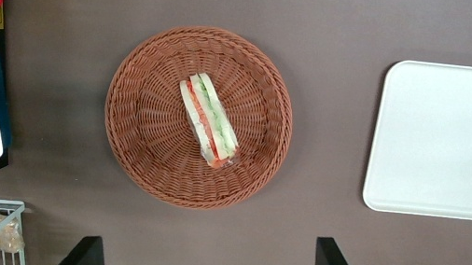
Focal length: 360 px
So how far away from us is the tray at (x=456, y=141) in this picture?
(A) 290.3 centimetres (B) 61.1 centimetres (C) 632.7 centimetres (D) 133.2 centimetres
(B)
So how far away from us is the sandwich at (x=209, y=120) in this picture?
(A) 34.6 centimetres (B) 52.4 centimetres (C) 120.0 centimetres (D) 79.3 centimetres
(B)
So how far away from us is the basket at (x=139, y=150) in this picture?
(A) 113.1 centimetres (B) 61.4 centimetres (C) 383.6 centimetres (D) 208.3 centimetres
(B)
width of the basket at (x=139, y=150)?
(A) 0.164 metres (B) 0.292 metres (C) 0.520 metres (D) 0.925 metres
(B)
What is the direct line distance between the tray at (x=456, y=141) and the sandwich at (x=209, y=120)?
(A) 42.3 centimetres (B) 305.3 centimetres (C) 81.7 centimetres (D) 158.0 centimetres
(A)
